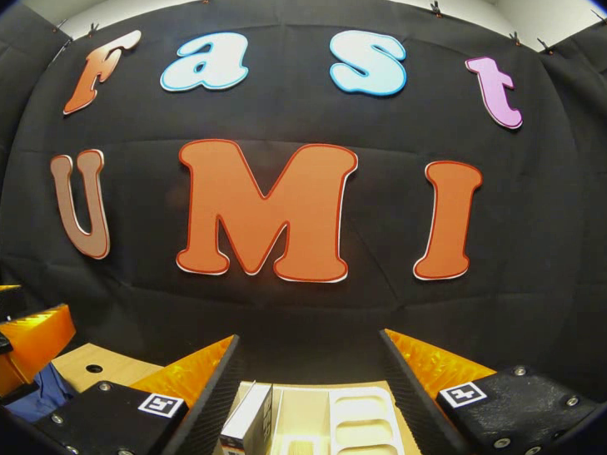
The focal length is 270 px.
Prompt: Is the point at column 401, row 178 less than 0.87 metres from the camera?
Response: yep

Prompt: What depth would a depth sensor at the camera report for the point at column 116, row 206?
Response: about 0.505 metres

Prompt: Please tell me the depth of the point at column 125, row 163 as seen from the camera.
Response: about 0.500 metres

Prompt: Report the depth value at the point at column 361, row 162.
Response: about 0.497 metres

Prompt: For this image, determine the depth of the point at column 289, row 331.
Response: about 0.563 metres

Prompt: Compute the norm of the vector from the point at column 361, row 162 to the point at column 375, row 125.
Response: about 0.105 metres

Prompt: What distance is the point at column 375, row 125 from the camera at?
Response: about 0.504 metres

Prompt: How far is the point at column 307, row 293 from where the picture was taken?
Response: about 0.540 metres

